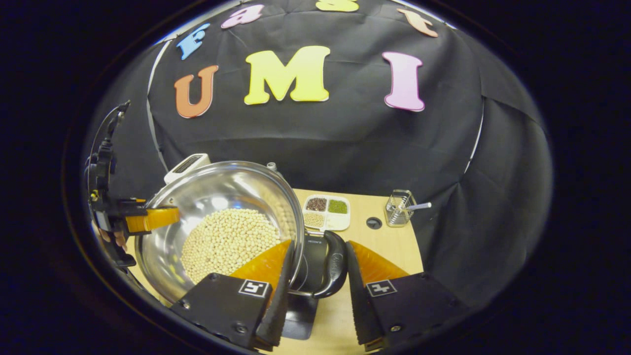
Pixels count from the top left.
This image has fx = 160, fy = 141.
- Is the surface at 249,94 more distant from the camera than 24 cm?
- Yes.
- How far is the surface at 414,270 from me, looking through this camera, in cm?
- Around 30 cm.
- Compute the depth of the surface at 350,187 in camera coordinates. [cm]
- Around 74 cm.
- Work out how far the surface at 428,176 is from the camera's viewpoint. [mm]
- Around 620 mm.
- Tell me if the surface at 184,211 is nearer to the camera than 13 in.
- Yes.
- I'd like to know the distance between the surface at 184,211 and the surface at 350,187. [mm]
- Around 664 mm.
